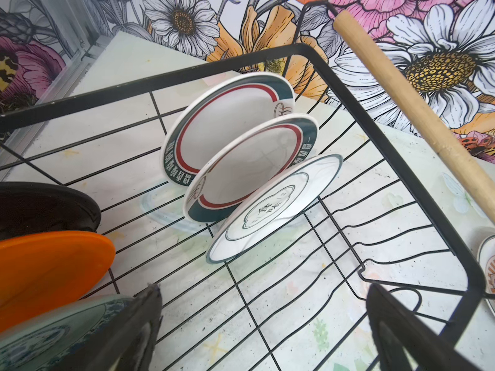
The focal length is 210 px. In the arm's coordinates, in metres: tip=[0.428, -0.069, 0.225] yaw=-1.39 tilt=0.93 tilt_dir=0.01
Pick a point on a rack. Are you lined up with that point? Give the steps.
Rack: at (432, 128)
Spot straight below the gripper: (228, 290)
Offset right in the image ≈ 0.159 m
Offset up in the image ≈ 0.122 m
Image right, in the arm's axes = (cos(yaw), sin(yaw)) = (cos(-1.39), sin(-1.39)) = (0.180, -0.984)
Image up, in the arm's axes = (-sin(yaw), cos(yaw)) = (0.984, 0.180)
Move = offset right × image right + offset up × image up = 0.159 × (0.180, -0.984) + 0.122 × (0.984, 0.180) = (0.149, -0.134) m
New position = tip + move = (0.428, -0.069) + (0.149, -0.134) = (0.577, -0.203) m
Length of the move = √(0.149² + (-0.134)²) = 0.200 m
Lined up (within 0.02 m)? 0.200 ≥ 0.02, so no
